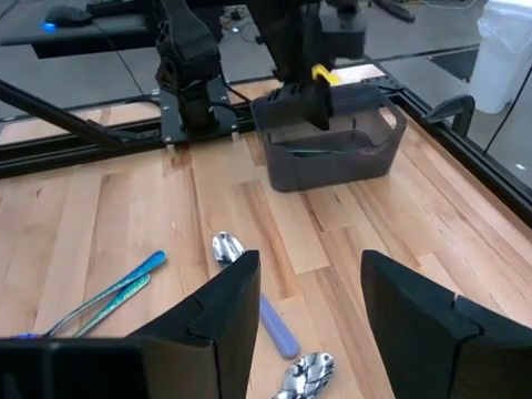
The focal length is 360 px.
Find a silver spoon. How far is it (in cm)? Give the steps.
Location: (308, 376)
Edge pixels: (284, 375), (333, 375)
Size in pixels = 333 − 284 = 49 px
Real size ≈ 4.2 cm
Depth = focal length × real size / size in pixels = 360 × 4.2 / 49 = 30.9 cm
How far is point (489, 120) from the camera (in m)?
2.13
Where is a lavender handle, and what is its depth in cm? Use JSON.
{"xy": [286, 343], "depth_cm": 33.9}
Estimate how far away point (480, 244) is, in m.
0.42
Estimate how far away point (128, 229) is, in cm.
46.2
